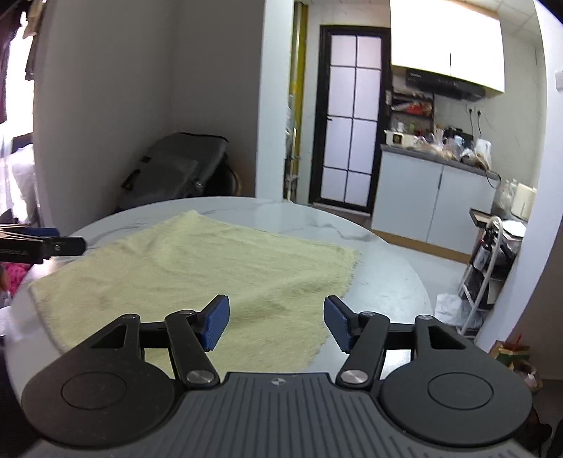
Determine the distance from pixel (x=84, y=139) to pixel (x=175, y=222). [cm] 66.3 cm
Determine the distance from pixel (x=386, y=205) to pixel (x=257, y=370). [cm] 198.6 cm
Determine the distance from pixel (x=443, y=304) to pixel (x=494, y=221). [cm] 52.2 cm
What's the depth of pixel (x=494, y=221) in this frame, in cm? 91.6 cm
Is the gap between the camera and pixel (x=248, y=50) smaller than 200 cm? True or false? true
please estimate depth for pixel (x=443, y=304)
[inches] 46.3 in
